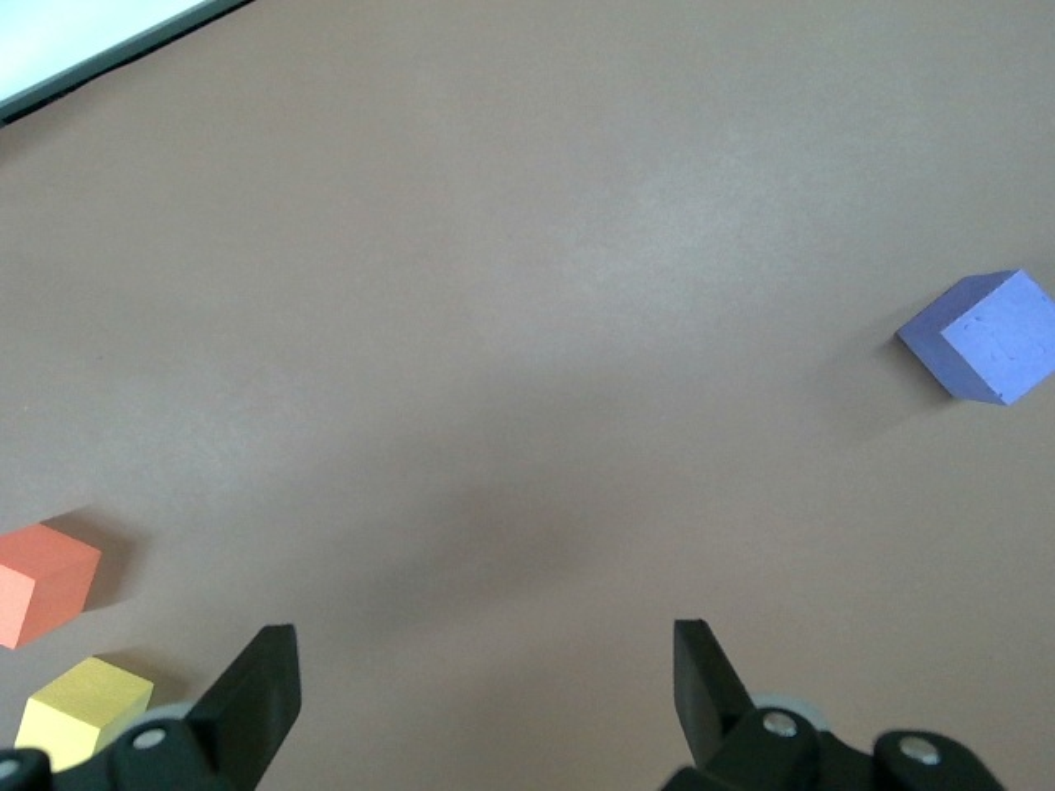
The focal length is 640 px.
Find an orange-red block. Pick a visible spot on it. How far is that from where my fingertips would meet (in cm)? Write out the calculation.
Where the fingertips would meet: pixel (489, 630), depth ≈ 16.4 cm
Orange-red block: pixel (46, 579), depth ≈ 46.6 cm
Forward = object depth - fingertip depth = 46.6 - 16.4 = 30.2 cm
Right of the fingertips ≈ -34.6 cm
Down from the fingertips ≈ 7.4 cm
Total distance = √(forward² + right² + down²) = √(30.2² + (-34.6)² + 7.4²) = 46.5 cm
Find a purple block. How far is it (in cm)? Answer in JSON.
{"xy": [989, 336], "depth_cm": 38.1}
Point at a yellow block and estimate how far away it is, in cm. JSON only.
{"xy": [81, 709], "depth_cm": 47.5}
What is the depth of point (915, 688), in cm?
46.9
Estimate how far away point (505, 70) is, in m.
0.45
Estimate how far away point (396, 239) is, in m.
0.47
